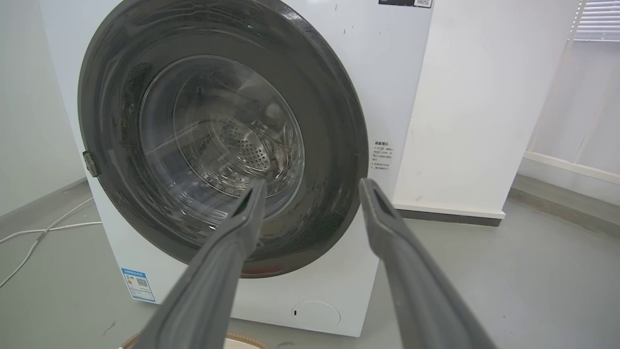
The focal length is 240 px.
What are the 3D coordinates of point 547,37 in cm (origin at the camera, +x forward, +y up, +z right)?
(76.9, 46.0, 81.7)

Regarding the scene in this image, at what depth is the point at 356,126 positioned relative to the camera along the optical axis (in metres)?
0.336

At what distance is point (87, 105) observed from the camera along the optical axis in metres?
0.402

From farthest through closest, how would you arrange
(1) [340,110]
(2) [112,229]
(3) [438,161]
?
(3) [438,161], (2) [112,229], (1) [340,110]

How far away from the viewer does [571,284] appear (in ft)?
2.465

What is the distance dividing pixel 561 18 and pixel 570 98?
1.815 feet

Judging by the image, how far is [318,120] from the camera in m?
0.355

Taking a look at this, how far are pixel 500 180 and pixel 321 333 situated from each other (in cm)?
95.8

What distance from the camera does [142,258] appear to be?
1.909 feet

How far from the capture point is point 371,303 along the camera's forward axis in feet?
2.269

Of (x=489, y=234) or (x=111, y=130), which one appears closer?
(x=111, y=130)

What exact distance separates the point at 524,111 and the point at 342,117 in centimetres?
95.8

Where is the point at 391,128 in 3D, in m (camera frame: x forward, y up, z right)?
(0.372, 0.068, 0.130)

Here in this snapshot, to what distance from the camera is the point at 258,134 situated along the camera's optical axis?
45.4cm

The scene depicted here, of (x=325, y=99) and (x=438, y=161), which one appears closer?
(x=325, y=99)

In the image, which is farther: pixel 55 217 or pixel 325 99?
pixel 55 217

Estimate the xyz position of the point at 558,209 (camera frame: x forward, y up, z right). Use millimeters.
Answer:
(1145, -191, 1259)

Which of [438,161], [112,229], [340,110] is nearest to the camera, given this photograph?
[340,110]

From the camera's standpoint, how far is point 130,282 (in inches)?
24.81

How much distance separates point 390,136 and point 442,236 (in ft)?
2.753

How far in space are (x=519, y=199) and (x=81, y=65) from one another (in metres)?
1.826

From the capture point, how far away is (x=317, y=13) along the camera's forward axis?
33.5 cm

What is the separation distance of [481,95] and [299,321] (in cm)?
98.8
